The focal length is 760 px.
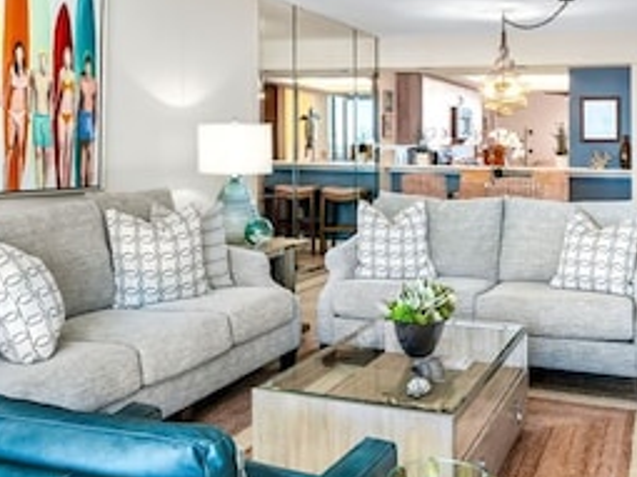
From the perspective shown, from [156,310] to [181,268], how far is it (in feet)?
0.85

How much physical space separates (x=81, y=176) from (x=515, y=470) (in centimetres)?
259

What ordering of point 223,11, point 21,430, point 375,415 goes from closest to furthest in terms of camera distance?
point 21,430 < point 375,415 < point 223,11

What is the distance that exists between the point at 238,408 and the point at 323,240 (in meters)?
3.29

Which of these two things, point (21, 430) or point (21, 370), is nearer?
point (21, 430)

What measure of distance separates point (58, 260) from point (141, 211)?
0.72 meters

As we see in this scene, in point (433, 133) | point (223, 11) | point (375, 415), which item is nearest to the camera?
point (375, 415)

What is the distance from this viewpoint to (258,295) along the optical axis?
13.0 feet

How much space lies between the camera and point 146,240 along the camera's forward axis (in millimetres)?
3752

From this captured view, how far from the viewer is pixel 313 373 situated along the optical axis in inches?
118

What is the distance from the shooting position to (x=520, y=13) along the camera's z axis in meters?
6.10

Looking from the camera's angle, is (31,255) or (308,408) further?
(31,255)

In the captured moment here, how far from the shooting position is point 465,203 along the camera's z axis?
4.72 m

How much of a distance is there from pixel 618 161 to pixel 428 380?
18.0 feet

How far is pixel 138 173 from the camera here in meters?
4.55

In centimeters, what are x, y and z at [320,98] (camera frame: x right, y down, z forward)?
(4, -126, 668)

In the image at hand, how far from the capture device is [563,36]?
713cm

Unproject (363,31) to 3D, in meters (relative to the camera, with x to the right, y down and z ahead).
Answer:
(0.45, -2.03, 7.21)

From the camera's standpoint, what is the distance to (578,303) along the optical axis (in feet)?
12.4

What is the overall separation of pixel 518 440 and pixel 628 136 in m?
5.10

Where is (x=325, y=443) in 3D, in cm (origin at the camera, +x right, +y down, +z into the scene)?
(4, 68, 264)

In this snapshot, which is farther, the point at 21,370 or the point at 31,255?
the point at 31,255

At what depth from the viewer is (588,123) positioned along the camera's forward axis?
7.58 metres
